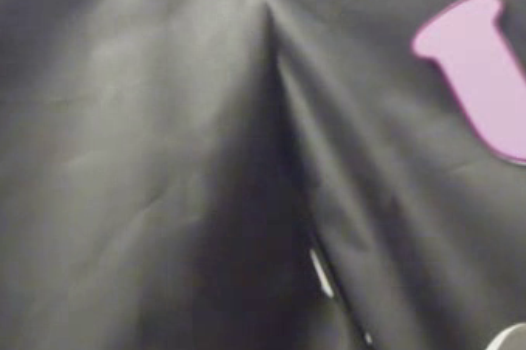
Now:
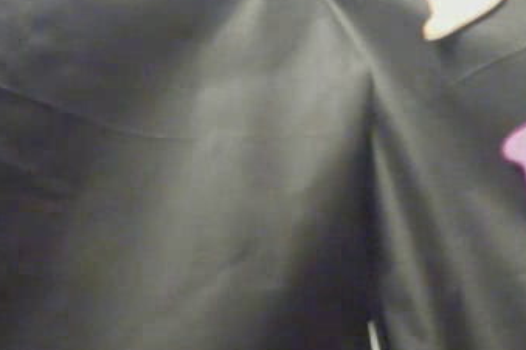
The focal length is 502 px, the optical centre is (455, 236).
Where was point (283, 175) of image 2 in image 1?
[188, 111]
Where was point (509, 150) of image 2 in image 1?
[419, 47]
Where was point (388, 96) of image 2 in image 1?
[290, 24]
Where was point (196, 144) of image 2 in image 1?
[96, 97]
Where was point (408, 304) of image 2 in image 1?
[342, 217]
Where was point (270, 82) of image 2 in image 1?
[165, 30]
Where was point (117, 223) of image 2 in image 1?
[27, 187]
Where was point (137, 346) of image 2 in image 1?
[64, 306]
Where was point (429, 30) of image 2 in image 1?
out of view
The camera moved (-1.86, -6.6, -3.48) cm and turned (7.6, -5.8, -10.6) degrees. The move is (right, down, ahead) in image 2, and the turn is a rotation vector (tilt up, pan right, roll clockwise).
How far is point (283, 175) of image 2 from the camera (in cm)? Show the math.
In image 1: (188, 111)
Lens distortion: too large to triangulate
Depth by eye ≈ 64.8 cm
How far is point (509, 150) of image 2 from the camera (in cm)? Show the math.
In image 1: (419, 47)
Lens distortion: too large to triangulate
Depth by eye ≈ 70.7 cm
